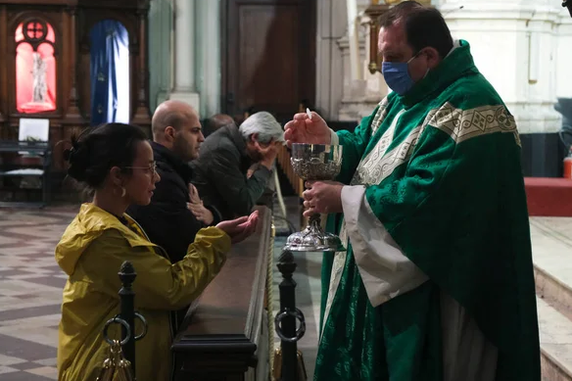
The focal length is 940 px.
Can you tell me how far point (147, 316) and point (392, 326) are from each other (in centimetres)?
73

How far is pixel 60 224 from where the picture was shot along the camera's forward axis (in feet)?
36.7

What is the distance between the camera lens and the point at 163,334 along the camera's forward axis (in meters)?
2.70

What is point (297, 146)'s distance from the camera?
2863 millimetres

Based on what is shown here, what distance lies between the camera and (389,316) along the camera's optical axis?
9.24ft

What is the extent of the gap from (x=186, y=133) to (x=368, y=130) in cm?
96

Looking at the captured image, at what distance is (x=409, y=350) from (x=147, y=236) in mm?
1004

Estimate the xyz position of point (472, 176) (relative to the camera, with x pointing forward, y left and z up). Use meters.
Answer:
(2.72, -0.54, 0.04)

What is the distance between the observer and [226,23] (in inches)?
613

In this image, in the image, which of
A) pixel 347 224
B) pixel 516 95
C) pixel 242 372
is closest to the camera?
pixel 242 372

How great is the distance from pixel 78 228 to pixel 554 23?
8545 millimetres

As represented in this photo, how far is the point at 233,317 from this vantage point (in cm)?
256

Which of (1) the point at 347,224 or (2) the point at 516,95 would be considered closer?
(1) the point at 347,224

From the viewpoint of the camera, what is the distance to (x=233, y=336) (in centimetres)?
234

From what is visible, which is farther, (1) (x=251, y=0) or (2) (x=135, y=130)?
(1) (x=251, y=0)

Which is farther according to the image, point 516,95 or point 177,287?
point 516,95

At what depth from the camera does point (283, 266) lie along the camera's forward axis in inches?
91.4

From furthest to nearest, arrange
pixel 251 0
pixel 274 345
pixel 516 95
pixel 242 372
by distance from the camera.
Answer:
pixel 251 0
pixel 516 95
pixel 274 345
pixel 242 372

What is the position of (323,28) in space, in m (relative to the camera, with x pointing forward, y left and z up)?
(15.31, -0.62, 2.64)

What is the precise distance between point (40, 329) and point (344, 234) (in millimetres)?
3383

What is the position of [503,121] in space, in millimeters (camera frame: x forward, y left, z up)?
(2781, -646, 203)

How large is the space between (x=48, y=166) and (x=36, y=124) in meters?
0.92

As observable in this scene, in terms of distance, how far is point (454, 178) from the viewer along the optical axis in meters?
2.71
